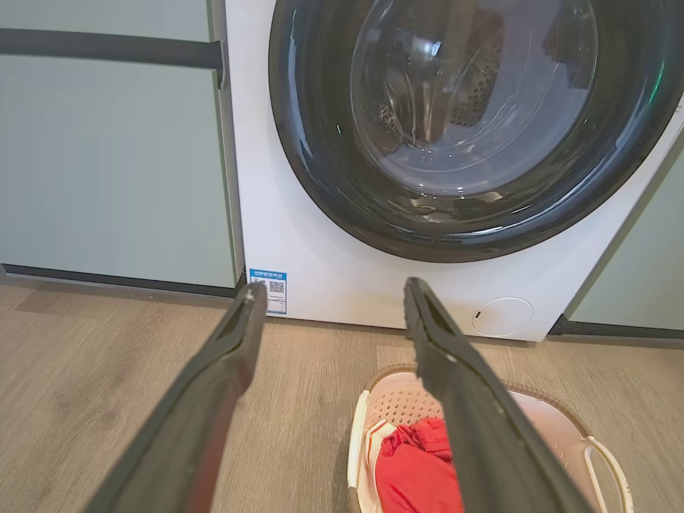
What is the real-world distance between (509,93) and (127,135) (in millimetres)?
524

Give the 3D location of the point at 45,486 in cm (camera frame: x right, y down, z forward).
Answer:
(-40.0, 31.2, 46.2)

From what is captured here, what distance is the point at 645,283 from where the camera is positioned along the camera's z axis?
623mm

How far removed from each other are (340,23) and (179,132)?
0.258 meters

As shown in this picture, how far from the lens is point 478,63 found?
1.413 ft

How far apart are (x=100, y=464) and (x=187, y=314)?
291 millimetres

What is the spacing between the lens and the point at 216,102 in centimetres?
45.1

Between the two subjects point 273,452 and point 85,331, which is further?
point 85,331

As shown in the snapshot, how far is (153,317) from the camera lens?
710 mm

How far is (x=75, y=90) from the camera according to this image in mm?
447

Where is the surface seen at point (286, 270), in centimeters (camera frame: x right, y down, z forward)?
(-9.8, 2.4, 61.7)

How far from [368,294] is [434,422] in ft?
0.765

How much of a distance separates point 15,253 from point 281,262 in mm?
507

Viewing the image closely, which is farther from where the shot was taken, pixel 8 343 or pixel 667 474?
pixel 8 343

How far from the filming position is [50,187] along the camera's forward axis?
543mm

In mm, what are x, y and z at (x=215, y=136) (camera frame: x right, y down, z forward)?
(-175, -167, 481)

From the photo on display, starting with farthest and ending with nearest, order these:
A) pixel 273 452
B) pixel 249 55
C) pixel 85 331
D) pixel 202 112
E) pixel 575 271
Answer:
1. pixel 85 331
2. pixel 575 271
3. pixel 273 452
4. pixel 202 112
5. pixel 249 55

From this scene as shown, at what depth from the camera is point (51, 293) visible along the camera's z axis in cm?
73.4

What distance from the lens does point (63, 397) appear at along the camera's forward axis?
0.563 metres

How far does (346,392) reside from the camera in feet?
2.002

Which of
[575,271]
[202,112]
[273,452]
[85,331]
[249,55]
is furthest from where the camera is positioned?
[85,331]

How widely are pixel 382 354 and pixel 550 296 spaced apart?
0.324 metres

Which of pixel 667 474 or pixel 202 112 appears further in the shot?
pixel 667 474
